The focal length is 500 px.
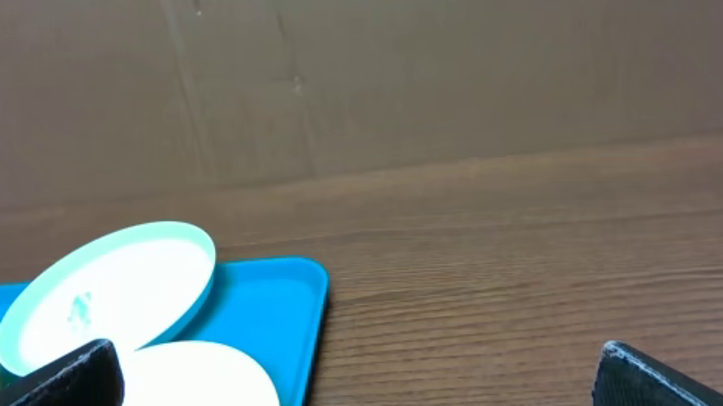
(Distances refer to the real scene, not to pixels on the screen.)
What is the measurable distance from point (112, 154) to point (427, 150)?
1.449 ft

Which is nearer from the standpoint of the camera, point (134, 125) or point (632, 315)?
point (632, 315)

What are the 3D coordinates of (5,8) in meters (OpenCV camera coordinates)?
(-0.456, -0.249, 0.614)

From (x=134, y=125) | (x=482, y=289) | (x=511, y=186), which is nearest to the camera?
(x=482, y=289)

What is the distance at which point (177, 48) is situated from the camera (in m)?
0.611

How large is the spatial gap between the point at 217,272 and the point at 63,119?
39.0 centimetres

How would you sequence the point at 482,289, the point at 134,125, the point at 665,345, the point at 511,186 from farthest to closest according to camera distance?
1. the point at 134,125
2. the point at 511,186
3. the point at 482,289
4. the point at 665,345

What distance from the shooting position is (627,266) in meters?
0.395

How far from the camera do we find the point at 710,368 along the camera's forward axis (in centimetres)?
29.9

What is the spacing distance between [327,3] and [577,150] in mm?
346

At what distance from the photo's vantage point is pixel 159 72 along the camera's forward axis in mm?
628

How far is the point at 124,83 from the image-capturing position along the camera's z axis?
64.1 centimetres

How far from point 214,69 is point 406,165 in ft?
0.898

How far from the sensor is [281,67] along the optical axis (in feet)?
1.987

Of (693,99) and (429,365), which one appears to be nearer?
(429,365)

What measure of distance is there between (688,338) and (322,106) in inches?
17.66

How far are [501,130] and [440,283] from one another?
26.6 centimetres

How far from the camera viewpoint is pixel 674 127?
0.578 m

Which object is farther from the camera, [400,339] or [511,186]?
[511,186]

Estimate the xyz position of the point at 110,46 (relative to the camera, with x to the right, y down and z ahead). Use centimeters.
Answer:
(-32.1, -20.1, 62.0)

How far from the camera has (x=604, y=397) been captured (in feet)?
0.307

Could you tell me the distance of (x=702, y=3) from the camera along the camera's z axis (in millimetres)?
517

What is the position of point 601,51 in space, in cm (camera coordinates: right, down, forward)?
(27.0, -17.1, 55.1)
